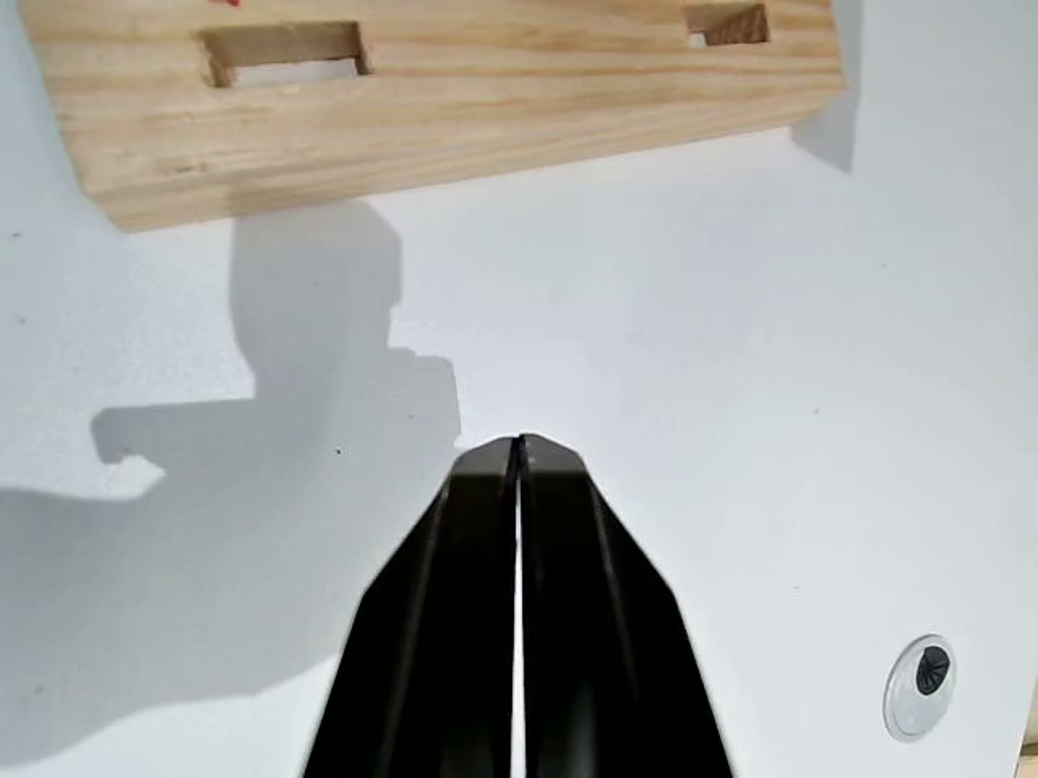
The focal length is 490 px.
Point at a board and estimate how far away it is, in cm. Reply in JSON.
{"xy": [391, 93], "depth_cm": 12.1}
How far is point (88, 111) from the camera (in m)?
0.10
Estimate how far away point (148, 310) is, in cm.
12.9
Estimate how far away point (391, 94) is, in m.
0.12
